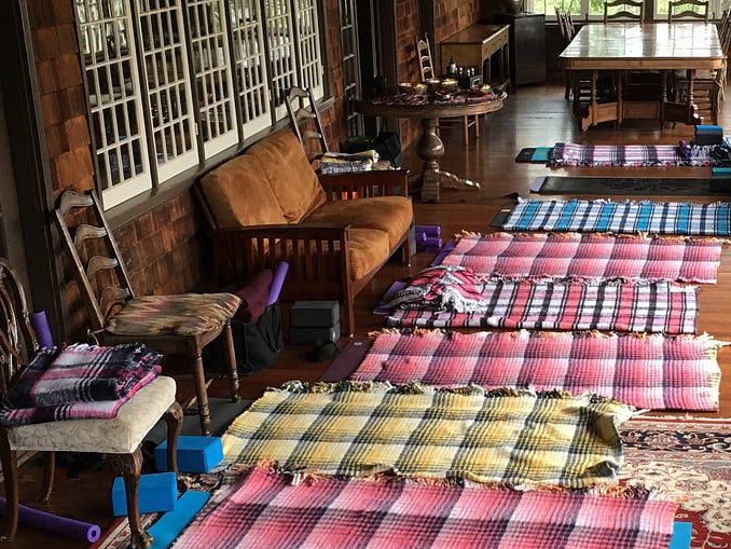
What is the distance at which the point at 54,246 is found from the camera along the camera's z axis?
199 inches

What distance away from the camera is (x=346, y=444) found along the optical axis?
4853mm

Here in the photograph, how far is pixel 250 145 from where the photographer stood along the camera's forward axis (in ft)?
24.1

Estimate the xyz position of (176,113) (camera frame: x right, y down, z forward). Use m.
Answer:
(-0.93, -0.79, 6.35)

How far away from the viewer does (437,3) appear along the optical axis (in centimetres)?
1265

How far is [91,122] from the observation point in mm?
5441

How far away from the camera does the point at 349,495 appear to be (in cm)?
442

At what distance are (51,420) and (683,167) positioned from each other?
275 inches

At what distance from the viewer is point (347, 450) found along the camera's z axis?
15.8ft

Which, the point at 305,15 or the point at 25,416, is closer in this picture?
the point at 25,416

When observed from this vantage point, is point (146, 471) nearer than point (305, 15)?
Yes

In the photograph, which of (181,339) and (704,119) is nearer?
(181,339)

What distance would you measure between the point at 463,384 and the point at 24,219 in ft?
6.33

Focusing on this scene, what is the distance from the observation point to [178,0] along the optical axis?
639cm

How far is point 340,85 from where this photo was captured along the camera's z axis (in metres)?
9.23

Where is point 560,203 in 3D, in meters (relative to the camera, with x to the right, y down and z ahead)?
(1.37, -0.50, 8.74)

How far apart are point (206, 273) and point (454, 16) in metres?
7.89

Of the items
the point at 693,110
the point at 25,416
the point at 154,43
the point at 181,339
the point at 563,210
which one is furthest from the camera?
the point at 693,110

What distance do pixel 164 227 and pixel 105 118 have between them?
0.65 m

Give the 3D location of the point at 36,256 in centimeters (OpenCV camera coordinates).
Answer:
(-128, -7, 505)

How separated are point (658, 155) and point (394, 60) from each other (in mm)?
2392

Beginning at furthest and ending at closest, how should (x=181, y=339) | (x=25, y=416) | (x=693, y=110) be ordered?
(x=693, y=110) → (x=181, y=339) → (x=25, y=416)

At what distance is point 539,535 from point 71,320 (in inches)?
88.9
